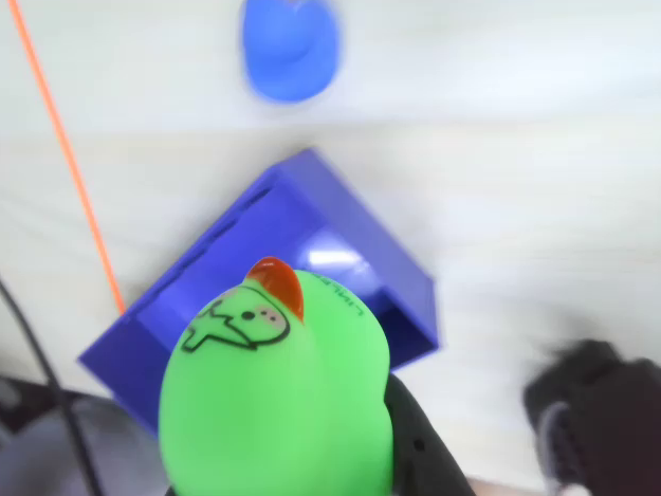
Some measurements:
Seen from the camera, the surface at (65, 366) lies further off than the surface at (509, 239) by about 0.110 m.
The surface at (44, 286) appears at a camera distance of 0.297 m.
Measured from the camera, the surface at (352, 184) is 0.219 m away.
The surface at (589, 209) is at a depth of 0.194 m.
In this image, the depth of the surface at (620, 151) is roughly 0.187 m.
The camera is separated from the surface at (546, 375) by 0.212 m.
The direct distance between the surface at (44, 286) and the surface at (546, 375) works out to 0.377 m.
